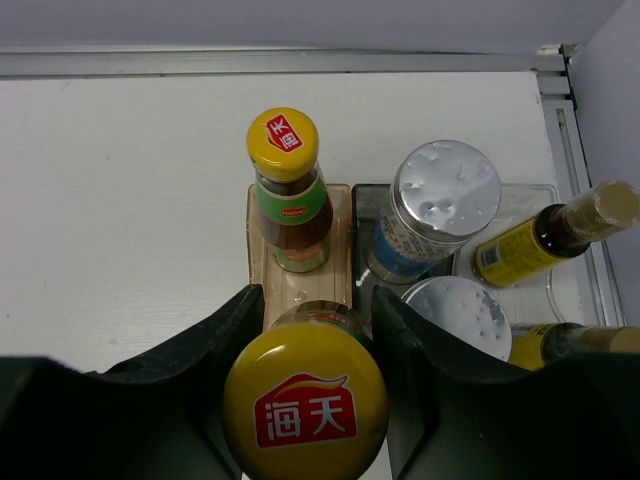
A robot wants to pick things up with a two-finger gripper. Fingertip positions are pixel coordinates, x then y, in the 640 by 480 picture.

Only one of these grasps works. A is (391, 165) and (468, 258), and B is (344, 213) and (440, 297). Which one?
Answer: A

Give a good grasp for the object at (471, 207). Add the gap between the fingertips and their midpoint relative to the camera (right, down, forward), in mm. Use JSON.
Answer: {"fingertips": [[382, 168], [486, 247]], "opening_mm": 78, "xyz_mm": [71, -19, 239]}

